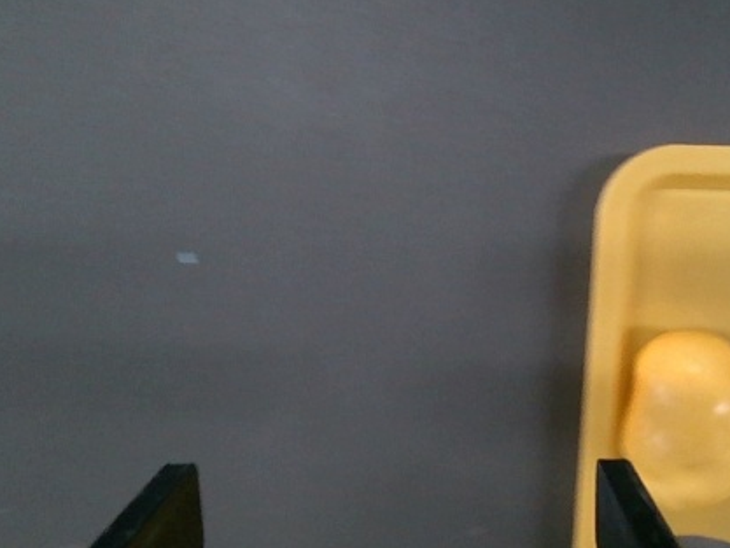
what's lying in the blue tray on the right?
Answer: The tray is yellow, not blue, and it has a lumpy yellow-orange object in it.
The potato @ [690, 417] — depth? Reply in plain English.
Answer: About 0.311 m from the camera.
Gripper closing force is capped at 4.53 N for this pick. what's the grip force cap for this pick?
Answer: The closing force is capped at 4.53 N.
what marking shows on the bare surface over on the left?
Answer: small pale rectangular mark
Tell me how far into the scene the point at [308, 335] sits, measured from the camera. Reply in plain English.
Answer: Its depth is about 0.403 m.
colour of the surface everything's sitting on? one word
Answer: Grey
